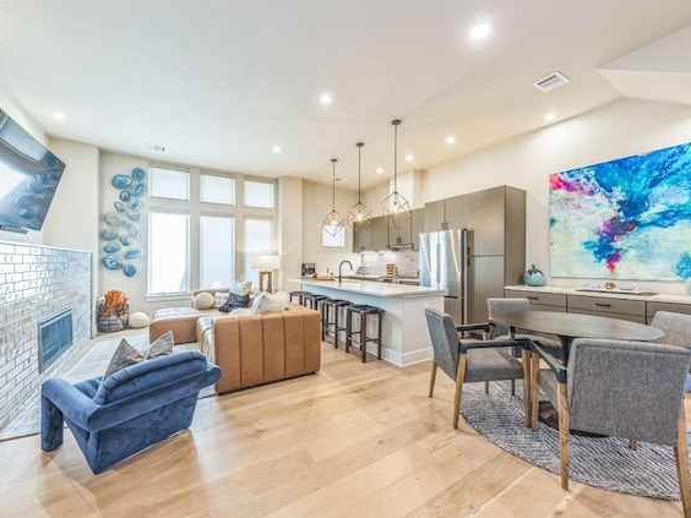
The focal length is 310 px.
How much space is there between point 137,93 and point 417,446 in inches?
174

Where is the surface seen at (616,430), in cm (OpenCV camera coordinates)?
(142, 90, 165)

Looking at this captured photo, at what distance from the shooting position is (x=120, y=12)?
2266mm

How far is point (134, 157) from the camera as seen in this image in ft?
18.2

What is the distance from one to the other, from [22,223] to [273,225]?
4.37 m

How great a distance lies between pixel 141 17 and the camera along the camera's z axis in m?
2.32

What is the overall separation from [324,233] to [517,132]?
454 cm

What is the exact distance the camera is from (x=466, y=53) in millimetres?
2784

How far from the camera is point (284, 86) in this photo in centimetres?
331

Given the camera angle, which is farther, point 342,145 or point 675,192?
point 342,145

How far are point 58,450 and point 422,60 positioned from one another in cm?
416

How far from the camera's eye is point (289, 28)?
2.46 meters

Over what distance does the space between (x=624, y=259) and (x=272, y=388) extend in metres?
4.26

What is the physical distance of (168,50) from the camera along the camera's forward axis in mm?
2682

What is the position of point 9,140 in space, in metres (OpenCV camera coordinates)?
(-2.91, -1.02, 2.57)

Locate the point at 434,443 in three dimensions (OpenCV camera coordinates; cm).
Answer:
(60, 126, 211)

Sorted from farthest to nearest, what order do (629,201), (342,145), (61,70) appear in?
(342,145) → (629,201) → (61,70)

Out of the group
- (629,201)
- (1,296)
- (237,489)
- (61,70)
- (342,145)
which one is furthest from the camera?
(342,145)

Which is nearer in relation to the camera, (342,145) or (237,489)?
(237,489)

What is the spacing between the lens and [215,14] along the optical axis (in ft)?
7.53

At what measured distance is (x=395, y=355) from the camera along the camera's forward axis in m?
3.67

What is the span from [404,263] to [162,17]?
5708 millimetres

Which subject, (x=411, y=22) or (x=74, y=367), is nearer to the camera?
(x=411, y=22)
